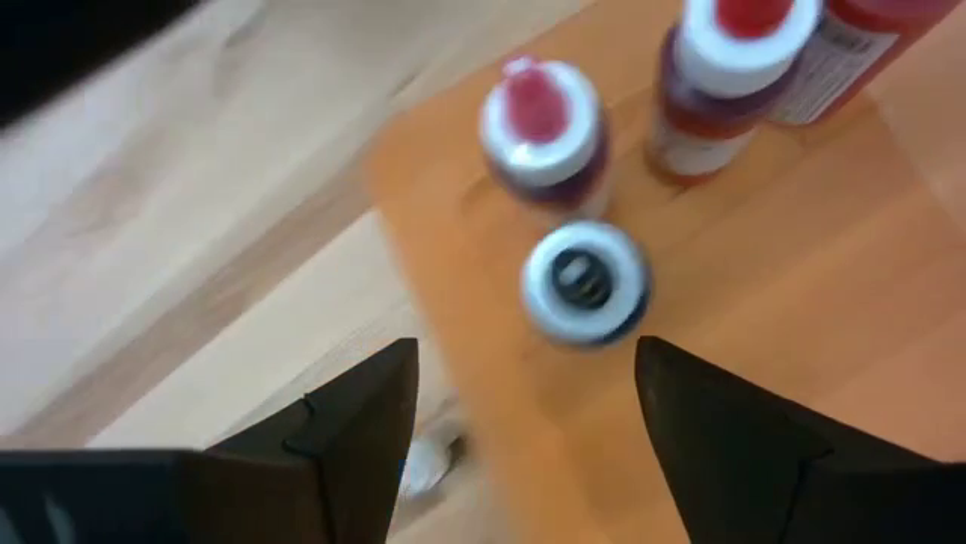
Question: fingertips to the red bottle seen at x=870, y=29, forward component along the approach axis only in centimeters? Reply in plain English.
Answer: The remaining forward travel before the fingers are even with the red bottle seen at x=870, y=29 is 4.3 cm.

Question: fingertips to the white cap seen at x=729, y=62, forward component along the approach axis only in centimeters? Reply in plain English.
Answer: The remaining forward travel before the fingers are even with the white cap seen at x=729, y=62 is 2.1 cm.

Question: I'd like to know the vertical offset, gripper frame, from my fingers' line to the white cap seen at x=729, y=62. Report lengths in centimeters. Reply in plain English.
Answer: To bring the jaws onto the white cap seen at x=729, y=62 vertically in the wrist view, the gripper should travel 6.3 cm up.

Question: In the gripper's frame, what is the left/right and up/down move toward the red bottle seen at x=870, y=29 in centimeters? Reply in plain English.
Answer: Centering the claw on the red bottle seen at x=870, y=29 means moving it 8.9 cm right and 7.3 cm up.

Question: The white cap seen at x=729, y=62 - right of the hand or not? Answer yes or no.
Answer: Yes.

